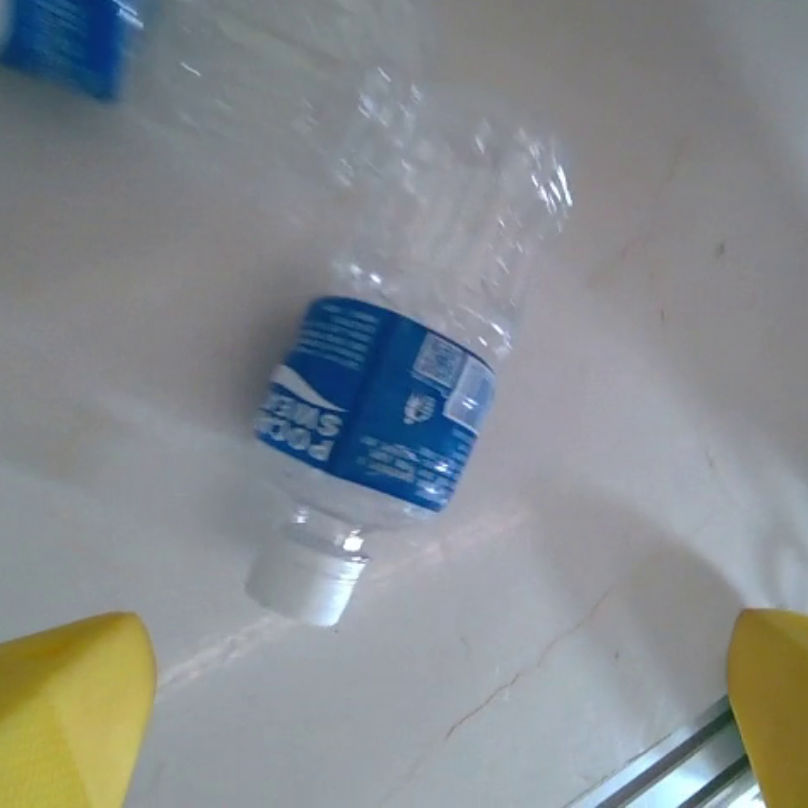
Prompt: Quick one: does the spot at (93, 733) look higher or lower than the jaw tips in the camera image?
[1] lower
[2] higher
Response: [1] lower

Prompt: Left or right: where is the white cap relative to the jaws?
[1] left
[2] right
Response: [1] left

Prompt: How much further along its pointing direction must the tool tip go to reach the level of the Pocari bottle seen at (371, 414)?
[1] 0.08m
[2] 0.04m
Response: [1] 0.08m

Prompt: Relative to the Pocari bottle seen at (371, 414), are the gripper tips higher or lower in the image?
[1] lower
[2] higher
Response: [1] lower

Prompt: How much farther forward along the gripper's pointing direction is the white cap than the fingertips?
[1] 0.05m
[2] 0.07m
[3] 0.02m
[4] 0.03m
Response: [2] 0.07m

